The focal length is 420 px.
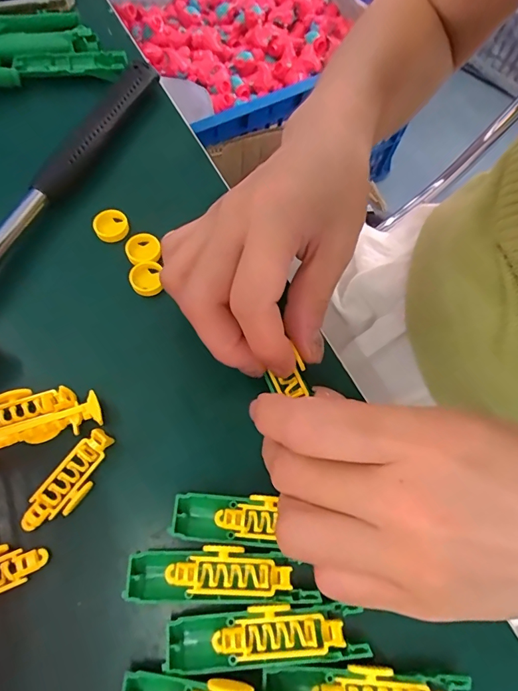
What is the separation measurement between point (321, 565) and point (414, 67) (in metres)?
0.278

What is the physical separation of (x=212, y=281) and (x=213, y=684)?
149mm

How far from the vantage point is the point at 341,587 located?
141 millimetres

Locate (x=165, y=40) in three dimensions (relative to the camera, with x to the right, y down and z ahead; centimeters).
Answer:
(-22.4, -73.2, 97.8)

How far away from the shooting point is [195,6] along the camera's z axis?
103.4cm

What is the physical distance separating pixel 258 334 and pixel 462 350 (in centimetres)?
19.8

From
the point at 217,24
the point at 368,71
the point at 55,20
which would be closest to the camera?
the point at 368,71

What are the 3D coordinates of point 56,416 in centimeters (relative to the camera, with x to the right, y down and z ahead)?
(-9.1, 3.1, 18.8)

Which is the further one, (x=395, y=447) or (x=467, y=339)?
(x=467, y=339)

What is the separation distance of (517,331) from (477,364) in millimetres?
33

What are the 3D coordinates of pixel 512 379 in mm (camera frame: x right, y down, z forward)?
(172, 23, 293)

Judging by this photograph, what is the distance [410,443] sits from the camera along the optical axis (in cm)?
12.8

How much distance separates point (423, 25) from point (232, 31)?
962mm

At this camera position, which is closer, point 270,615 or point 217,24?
point 270,615

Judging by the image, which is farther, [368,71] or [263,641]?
[368,71]

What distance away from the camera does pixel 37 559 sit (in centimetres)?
17.6

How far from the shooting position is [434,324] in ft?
1.063

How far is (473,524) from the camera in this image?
0.128 metres

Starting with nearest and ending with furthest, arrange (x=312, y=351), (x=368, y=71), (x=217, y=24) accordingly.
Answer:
(x=312, y=351)
(x=368, y=71)
(x=217, y=24)

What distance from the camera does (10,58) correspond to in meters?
0.283

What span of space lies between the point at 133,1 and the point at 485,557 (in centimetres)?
129.5

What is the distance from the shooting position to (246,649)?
6.43 inches

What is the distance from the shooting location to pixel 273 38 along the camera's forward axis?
98.5cm
